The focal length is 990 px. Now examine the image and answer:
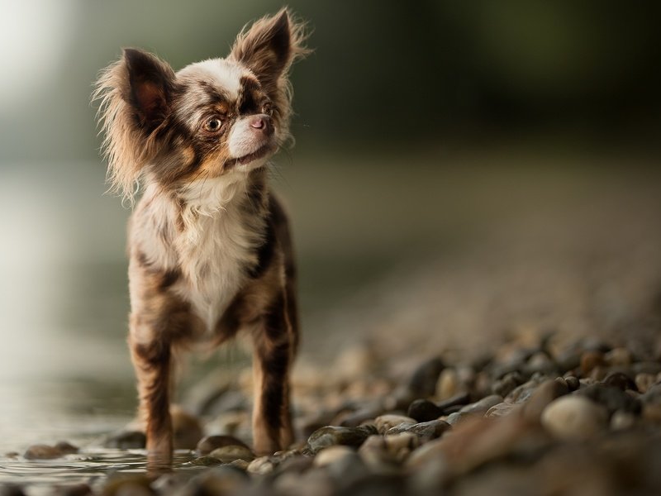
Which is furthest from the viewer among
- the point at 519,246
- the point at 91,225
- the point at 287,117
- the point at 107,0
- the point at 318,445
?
the point at 107,0

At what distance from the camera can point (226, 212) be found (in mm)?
3754

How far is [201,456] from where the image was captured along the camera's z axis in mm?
3868

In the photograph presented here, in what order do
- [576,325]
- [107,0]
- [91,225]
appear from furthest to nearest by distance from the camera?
[107,0], [91,225], [576,325]

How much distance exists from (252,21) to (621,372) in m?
2.23

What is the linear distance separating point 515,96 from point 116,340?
49.8 ft

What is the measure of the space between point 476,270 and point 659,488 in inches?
331

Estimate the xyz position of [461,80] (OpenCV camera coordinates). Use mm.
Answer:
(2759, -3527, 20962)

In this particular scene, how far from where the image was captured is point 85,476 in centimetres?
348

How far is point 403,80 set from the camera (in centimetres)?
2025

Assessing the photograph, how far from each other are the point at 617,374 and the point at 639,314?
238cm

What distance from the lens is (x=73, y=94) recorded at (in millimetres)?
17378

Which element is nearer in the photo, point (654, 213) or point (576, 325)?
point (576, 325)

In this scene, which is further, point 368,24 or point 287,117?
point 368,24

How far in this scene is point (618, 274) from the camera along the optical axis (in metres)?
8.03

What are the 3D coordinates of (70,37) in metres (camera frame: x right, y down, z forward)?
(-4.36, -3.53, 16.49)

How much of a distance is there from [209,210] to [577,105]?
18.0 m

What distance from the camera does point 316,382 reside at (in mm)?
5715

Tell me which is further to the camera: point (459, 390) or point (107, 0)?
point (107, 0)

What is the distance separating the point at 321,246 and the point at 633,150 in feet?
32.4

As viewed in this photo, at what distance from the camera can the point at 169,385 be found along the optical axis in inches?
157

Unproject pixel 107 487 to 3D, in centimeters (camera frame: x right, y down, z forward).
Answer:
(-66, 71, 291)

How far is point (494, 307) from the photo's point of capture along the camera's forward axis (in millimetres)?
7829
